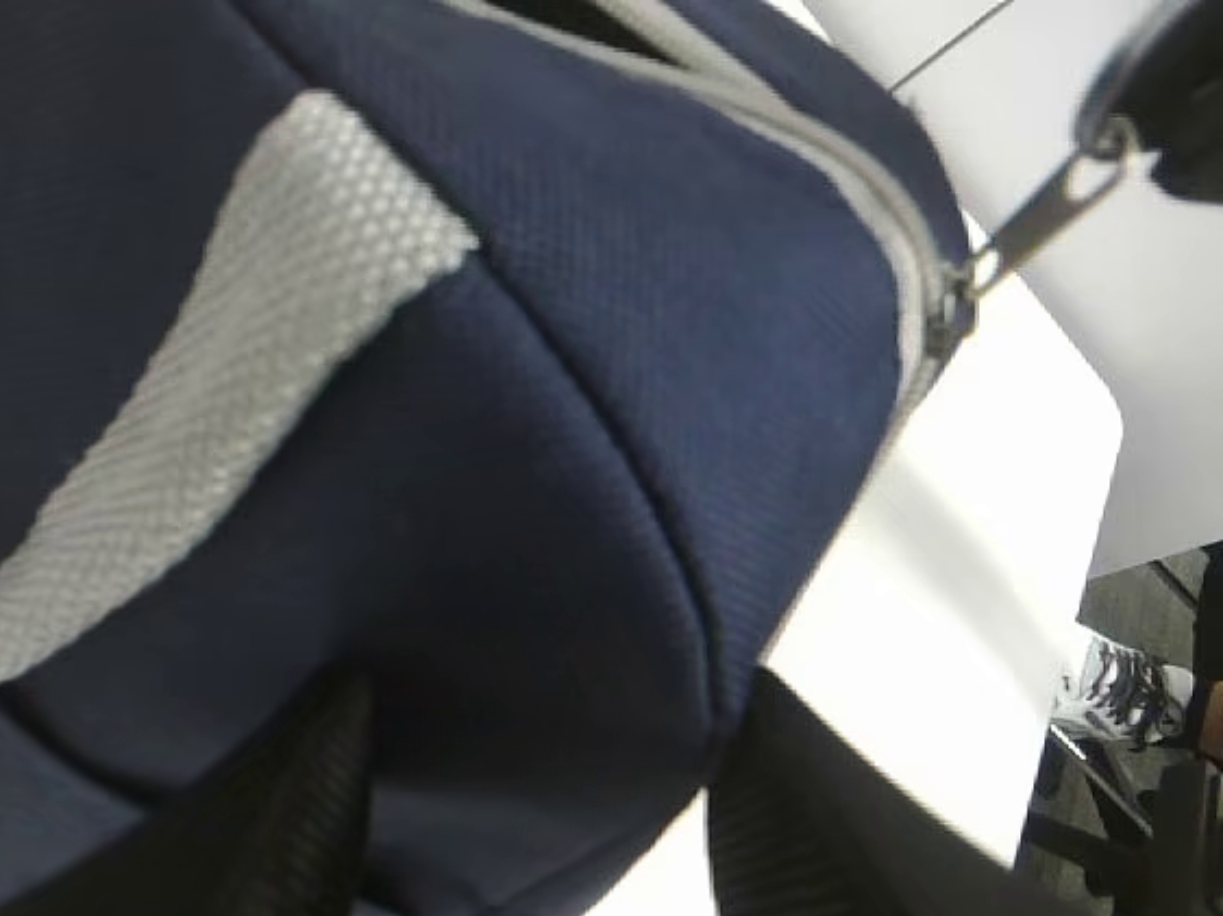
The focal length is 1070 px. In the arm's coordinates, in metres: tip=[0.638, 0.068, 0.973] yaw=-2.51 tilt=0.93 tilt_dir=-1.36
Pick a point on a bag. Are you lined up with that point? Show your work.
Bag: pixel (593, 436)
Spot straight below the gripper: (547, 768)
Gap right in the picture ≈ -0.015 m (as if seen from straight overhead; perspective puts the point's pixel right of the landing spot)
Gap up in the picture ≈ 0.021 m
Picture right, in the arm's axes = (cos(yaw), sin(yaw)) = (cos(-2.51), sin(-2.51)) = (-0.807, -0.590)
Picture up, in the arm's axes = (-sin(yaw), cos(yaw)) = (0.590, -0.807)
Move = gap right × picture right + gap up × picture up = -0.015 × (-0.807, -0.590) + 0.021 × (0.590, -0.807) = (0.024, -0.008) m
New position = tip + move = (0.638, 0.068) + (0.024, -0.008) = (0.662, 0.060) m
Distance to move = √(0.024² + (-0.008)²) = 0.025 m
Lined up (within 0.02 m)? 0.025 ≥ 0.02, so no
